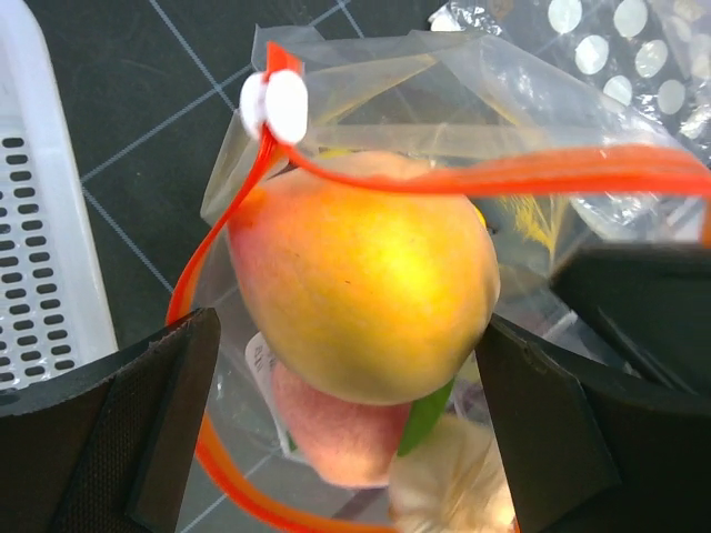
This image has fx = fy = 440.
- Trimming the image upward from its lower edge, which of the pink peach at x=333, y=439 or the orange peach at x=367, y=288 is the first to be trimmed off?
= the pink peach
- With y measured upward from the image's bottom edge, is the y of the pink peach at x=333, y=439 greater than the y of the orange peach at x=367, y=288?
= no
